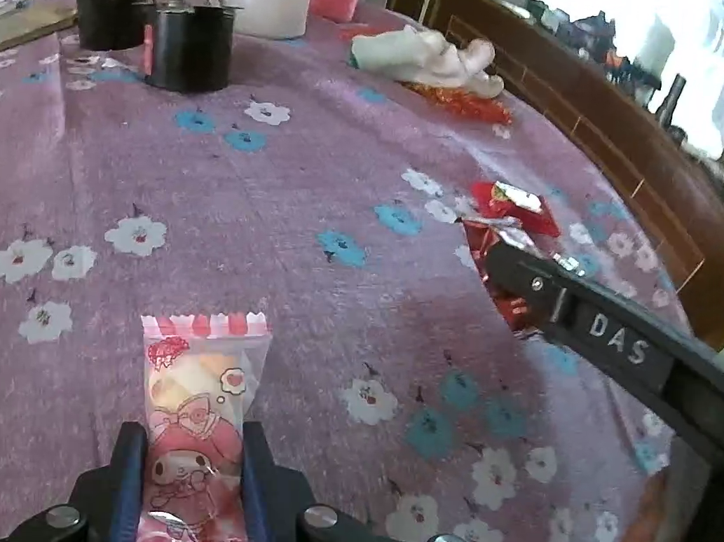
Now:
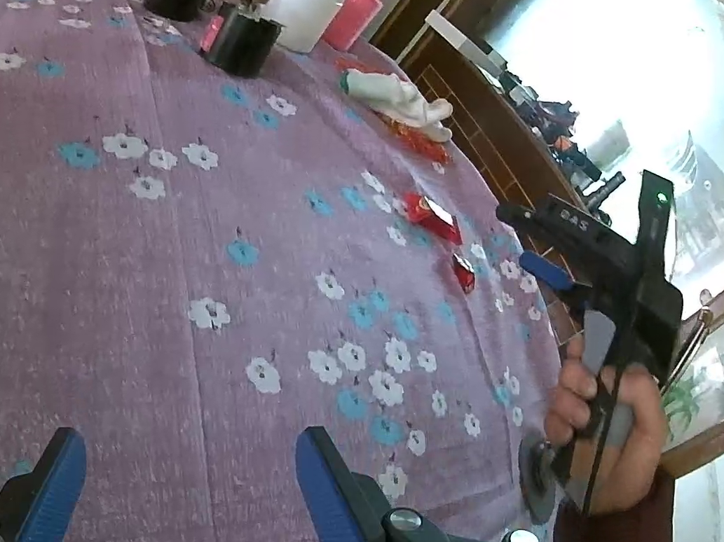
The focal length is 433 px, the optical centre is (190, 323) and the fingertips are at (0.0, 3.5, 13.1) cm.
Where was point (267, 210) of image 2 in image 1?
[250, 294]
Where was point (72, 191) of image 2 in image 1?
out of view
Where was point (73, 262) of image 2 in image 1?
out of view
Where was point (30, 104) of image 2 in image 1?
out of view
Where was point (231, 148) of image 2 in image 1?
[189, 205]
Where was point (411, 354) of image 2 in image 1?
[515, 465]
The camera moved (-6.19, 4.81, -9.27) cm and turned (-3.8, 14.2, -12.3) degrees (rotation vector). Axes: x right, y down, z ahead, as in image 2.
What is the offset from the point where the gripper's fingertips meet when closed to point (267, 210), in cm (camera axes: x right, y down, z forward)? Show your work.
Match in image 1: (250, 294)
Lens distortion: small
With the camera's turn undone = (250, 294) rotated by (3.8, -14.2, 12.3) degrees = (151, 267)
Disparity in x = 151 - 267 = -116 px
Pixels from centre = 151 - 190 = -39 px
Depth = (focal length * move right - pixels from centre * move ahead) / disparity = (433 * (-6.19) - (-39) * (-9.27)) / (-116) = (-2680.27 - 361.53) / (-116) = -3041.8 / (-116) = 26.2 cm
Right of the camera: about 4.8 cm
Down from the camera: about -7.1 cm
From the fingertips = (right, down, depth) - fingertips = (4.8, -7.1, 26.2) - (0.0, 3.5, 13.1) = (4.8, -10.6, 13.1) cm
Is that point where the fingertips would close? no
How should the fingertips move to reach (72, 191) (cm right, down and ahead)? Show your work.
Match in image 1: out of view, so can't triangulate
Depth: about 20.5 cm
Right of the camera: about -5.9 cm
Down from the camera: about -6.6 cm
From the fingertips = (right, down, depth) - fingertips = (-5.9, -6.6, 20.5) - (0.0, 3.5, 13.1) = (-5.9, -10.1, 7.4) cm
Is that point where the fingertips would close? no
